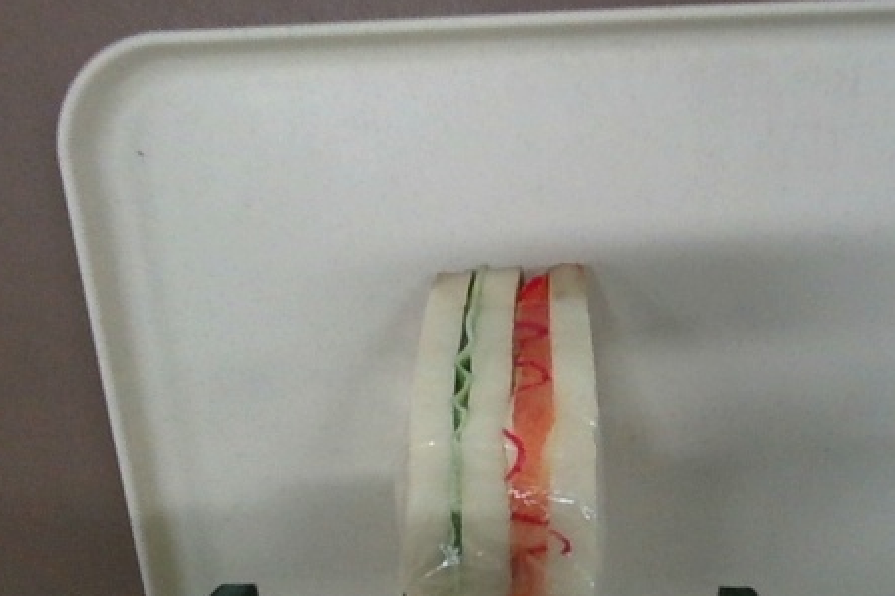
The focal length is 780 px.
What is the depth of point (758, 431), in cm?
25.2
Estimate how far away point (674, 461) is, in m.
0.254
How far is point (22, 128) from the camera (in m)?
0.227
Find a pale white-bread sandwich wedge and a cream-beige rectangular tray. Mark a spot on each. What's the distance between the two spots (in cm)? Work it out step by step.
Pale white-bread sandwich wedge: pixel (501, 537), depth ~ 17.0 cm
Cream-beige rectangular tray: pixel (864, 260), depth ~ 23.9 cm
Difference in the image plane ~ 12.8 cm
Depth difference = 23.9 - 17.0 = 6.9 cm
Straight-line distance = sqrt(difference in the image plane**2 + depth difference**2) = sqrt(12.8**2 + 6.9**2) = 14.5 cm
